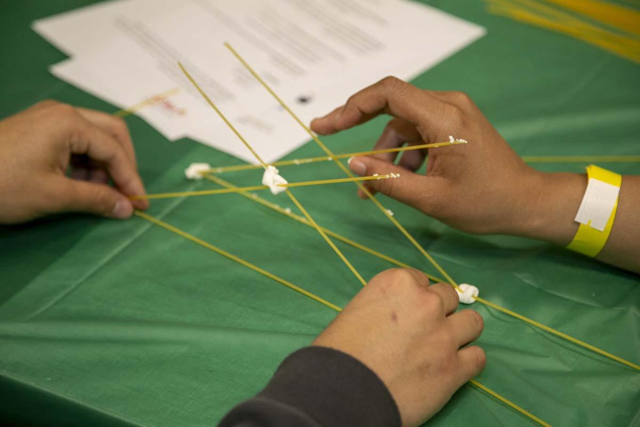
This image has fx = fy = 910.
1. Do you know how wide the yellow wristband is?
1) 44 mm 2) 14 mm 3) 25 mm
3) 25 mm
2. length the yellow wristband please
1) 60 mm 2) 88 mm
1) 60 mm
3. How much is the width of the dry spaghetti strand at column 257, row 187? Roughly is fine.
2 mm
